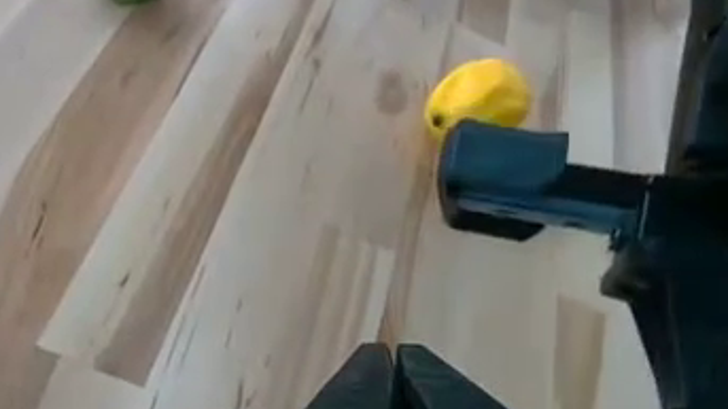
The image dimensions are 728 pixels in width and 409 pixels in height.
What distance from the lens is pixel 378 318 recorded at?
0.32 metres

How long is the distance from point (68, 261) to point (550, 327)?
0.779ft

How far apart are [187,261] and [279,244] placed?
0.148 feet

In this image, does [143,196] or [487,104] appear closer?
[143,196]

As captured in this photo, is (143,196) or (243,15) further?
(243,15)

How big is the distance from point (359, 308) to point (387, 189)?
3.03 inches

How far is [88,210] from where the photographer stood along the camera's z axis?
0.30 meters

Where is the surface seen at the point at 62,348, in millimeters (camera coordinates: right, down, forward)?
(-117, 56, 258)

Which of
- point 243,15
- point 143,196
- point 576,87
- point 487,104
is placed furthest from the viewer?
point 576,87

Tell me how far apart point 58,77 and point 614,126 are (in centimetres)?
35.7

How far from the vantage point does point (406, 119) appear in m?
0.41

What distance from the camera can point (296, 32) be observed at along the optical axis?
1.369 feet

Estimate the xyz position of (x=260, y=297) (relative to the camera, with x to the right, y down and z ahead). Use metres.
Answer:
(-0.047, 0.042, 0.303)

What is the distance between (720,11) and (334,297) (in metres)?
0.19

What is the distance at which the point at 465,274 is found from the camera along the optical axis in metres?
0.36

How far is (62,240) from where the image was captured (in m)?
0.28

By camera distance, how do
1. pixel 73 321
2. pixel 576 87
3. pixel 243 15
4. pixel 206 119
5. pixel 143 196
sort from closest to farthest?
pixel 73 321
pixel 143 196
pixel 206 119
pixel 243 15
pixel 576 87

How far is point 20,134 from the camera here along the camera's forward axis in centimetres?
30.5

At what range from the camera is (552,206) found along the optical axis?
7.42 inches

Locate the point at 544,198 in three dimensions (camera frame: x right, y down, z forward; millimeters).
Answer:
(48, -1, 187)

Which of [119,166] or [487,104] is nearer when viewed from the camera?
[119,166]

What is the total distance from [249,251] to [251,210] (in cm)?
2.3

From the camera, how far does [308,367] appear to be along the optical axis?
0.961 feet
